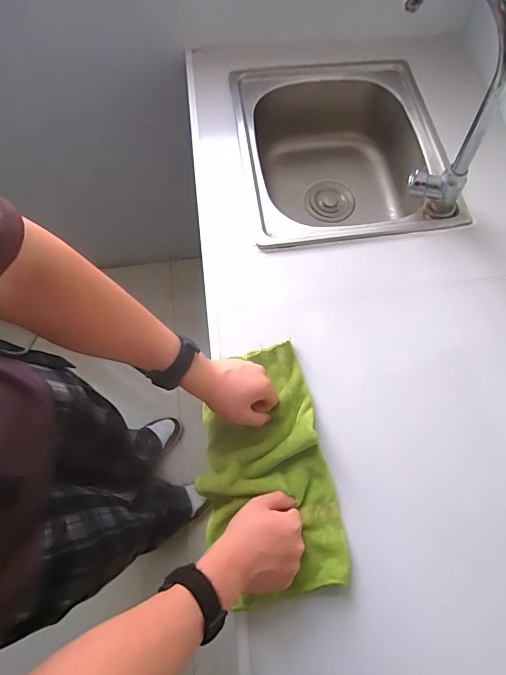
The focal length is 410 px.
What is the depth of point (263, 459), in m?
0.51
